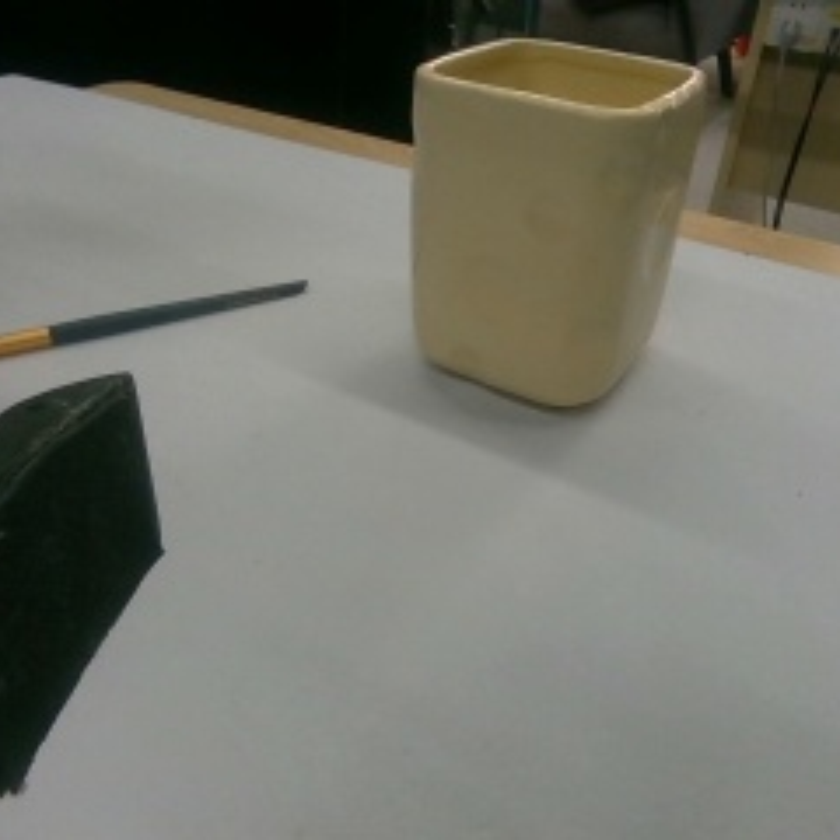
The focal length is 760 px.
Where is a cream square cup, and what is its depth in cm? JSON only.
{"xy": [558, 124], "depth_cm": 22.2}
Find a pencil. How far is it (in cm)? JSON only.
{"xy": [33, 341], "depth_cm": 30.1}
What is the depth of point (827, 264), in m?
0.45
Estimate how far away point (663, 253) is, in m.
0.28
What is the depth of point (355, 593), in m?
0.21
